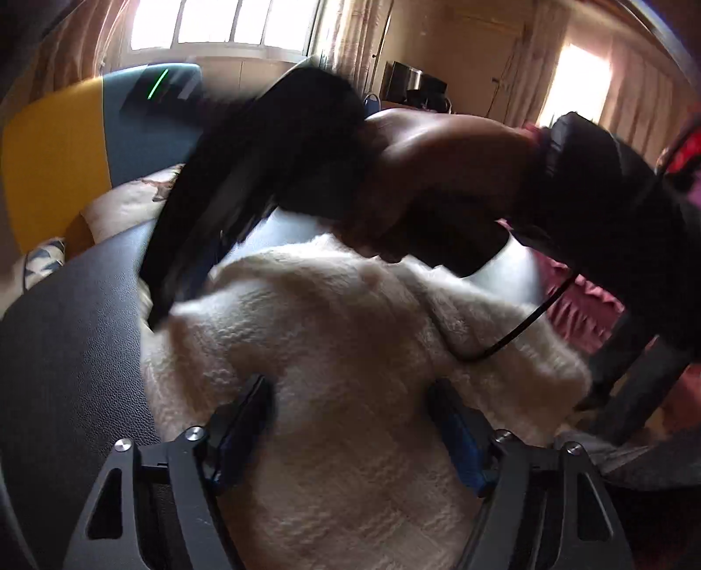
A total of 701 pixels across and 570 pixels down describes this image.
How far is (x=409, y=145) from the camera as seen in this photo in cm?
7.9

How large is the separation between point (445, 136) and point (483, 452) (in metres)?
0.108

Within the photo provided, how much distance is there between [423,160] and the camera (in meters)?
0.081

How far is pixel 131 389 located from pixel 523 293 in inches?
19.60

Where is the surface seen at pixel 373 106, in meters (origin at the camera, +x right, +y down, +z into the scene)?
(0.165, -1.423, 1.547)

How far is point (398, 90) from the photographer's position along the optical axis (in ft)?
5.779

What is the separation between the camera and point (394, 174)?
8.3cm

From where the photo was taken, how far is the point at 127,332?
18.2 cm

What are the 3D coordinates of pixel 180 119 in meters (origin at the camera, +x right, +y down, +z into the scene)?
(-0.066, -0.073, 0.071)

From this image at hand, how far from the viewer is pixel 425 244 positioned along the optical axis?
0.404 ft

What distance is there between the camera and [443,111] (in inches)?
72.16

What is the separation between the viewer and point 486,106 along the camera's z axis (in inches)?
76.32

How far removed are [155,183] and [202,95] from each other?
722 millimetres

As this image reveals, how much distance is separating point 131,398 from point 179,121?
18.6cm

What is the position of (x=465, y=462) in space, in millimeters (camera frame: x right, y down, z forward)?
(39, 53, 75)

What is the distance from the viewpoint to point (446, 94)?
200.1cm
